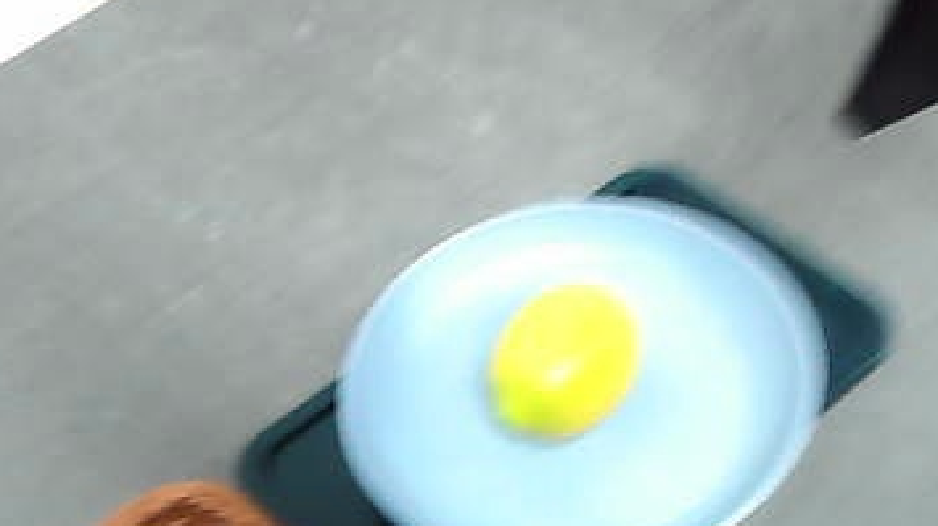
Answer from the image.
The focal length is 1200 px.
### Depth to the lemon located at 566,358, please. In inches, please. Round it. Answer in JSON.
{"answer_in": 19}

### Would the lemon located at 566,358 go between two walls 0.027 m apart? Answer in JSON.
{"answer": false}

